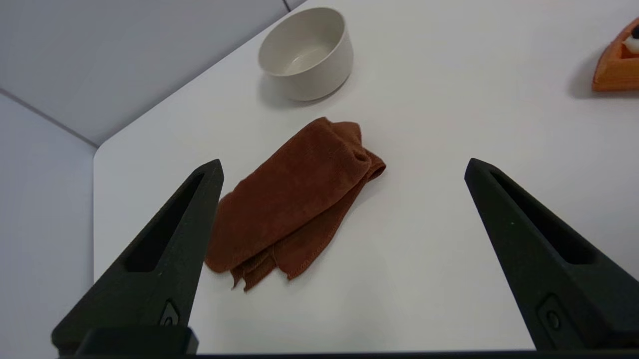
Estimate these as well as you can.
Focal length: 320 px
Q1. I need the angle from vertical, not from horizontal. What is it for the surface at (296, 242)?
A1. about 84°

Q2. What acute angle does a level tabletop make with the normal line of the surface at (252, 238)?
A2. about 37°

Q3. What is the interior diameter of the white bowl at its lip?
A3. about 10 centimetres

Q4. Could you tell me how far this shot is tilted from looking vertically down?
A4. about 37°

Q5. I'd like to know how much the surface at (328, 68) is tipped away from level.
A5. about 81°

